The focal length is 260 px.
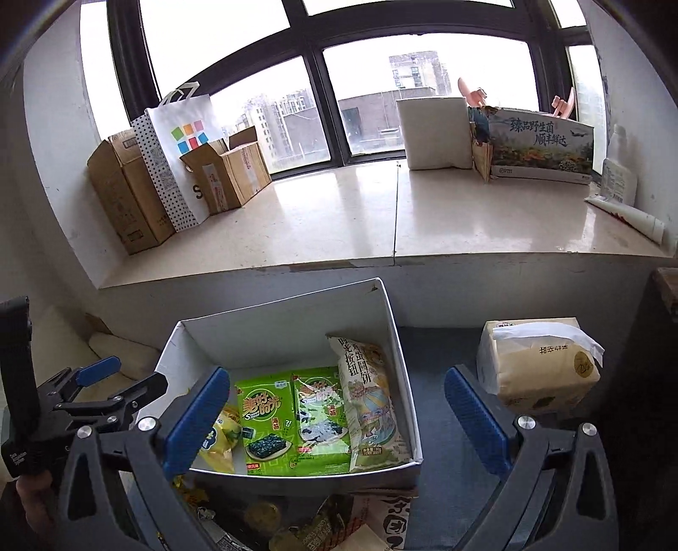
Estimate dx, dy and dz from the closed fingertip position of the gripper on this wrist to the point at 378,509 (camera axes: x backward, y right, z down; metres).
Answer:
(-0.052, 0.041, 0.166)

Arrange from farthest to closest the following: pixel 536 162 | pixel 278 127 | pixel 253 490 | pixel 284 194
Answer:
pixel 278 127 > pixel 284 194 > pixel 536 162 > pixel 253 490

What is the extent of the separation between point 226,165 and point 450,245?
60.0cm

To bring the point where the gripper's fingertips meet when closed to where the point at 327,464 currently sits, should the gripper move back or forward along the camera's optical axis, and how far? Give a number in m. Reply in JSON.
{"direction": "forward", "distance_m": 0.104}

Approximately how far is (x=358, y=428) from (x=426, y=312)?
18.9 cm

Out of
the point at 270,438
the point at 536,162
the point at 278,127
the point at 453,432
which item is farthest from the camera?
the point at 278,127

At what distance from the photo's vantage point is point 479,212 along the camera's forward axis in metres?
0.346

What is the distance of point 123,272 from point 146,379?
0.693m

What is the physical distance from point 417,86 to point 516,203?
513 millimetres

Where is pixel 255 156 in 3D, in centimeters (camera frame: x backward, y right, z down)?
(-72.8, -25.1, -43.9)

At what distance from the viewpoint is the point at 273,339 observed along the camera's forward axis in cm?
34.6

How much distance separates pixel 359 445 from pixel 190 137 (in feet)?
2.877

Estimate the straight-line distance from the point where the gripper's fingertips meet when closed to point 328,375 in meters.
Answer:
0.212

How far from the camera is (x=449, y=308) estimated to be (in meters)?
0.334

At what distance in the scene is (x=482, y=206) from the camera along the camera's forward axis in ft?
1.175

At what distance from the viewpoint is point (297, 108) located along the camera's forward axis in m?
0.685

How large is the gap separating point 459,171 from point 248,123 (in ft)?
2.323

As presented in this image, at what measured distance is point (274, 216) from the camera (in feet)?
1.718

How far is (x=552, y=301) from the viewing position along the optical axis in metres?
0.274

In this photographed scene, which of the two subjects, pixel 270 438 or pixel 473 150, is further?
pixel 473 150

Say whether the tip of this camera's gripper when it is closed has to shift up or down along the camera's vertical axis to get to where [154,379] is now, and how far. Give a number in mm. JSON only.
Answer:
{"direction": "down", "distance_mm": 28}

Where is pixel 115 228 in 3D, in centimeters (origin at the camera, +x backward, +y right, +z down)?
(-65.4, -76.6, -22.8)

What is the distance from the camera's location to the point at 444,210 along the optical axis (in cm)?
37.1

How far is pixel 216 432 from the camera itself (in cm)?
25.5

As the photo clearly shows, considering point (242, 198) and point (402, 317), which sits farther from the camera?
point (242, 198)

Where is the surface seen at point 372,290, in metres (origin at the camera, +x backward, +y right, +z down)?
(-0.302, 0.045, -0.003)
